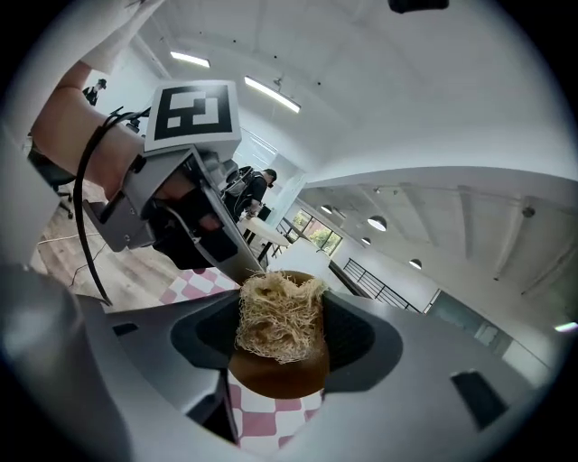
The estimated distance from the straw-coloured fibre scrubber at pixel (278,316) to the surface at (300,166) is 12 feet.
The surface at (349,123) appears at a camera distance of 8 feet.
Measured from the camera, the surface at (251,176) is 5 feet away.
